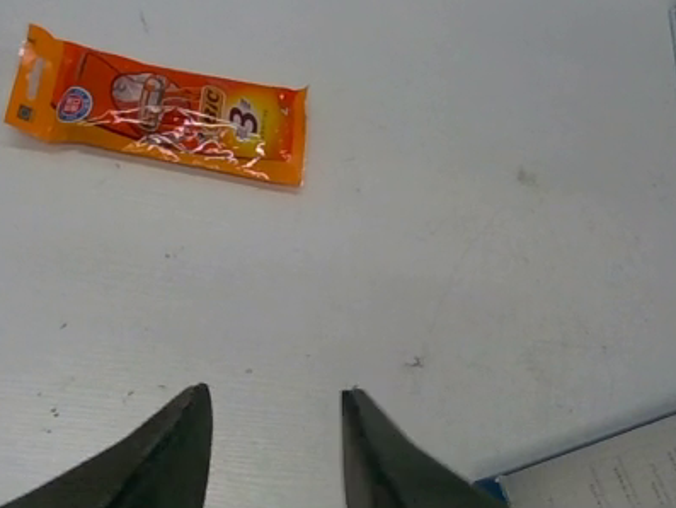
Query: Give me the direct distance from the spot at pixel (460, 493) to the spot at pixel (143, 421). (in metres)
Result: Approximately 0.06 metres.
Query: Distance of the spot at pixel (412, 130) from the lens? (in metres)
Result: Approximately 0.50 metres.
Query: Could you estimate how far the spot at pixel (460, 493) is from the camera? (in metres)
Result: Approximately 0.09 metres.
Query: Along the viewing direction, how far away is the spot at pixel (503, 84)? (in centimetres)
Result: Approximately 53 centimetres.
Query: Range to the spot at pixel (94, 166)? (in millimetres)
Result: Approximately 425 millimetres.
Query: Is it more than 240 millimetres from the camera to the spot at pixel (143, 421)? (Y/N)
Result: N.
